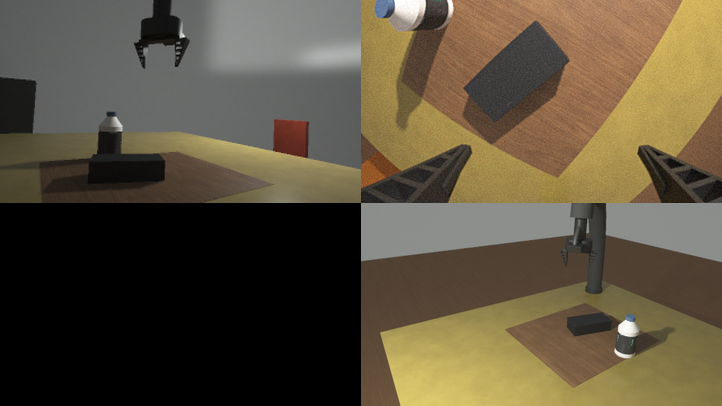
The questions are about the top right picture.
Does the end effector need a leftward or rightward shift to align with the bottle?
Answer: Left
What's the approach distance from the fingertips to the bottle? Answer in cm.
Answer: 14.5 cm
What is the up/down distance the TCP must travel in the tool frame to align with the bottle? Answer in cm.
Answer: 9.0 cm up
